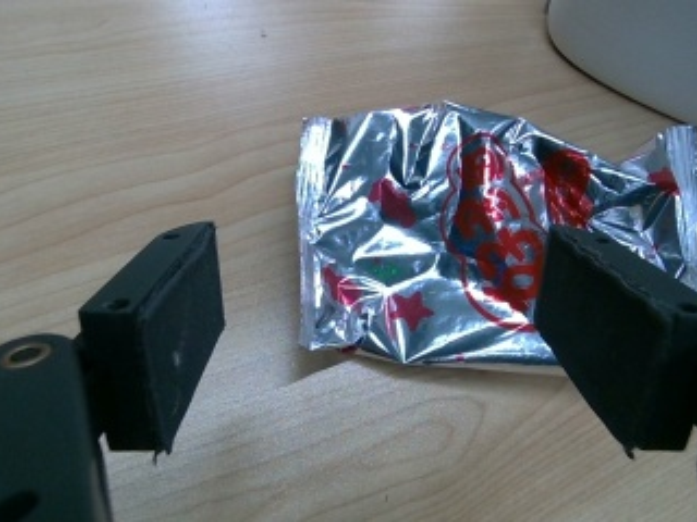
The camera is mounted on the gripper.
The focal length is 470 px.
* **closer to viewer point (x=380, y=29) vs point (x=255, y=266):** point (x=255, y=266)
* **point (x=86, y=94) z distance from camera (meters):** 0.206
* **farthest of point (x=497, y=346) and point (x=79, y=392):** point (x=497, y=346)
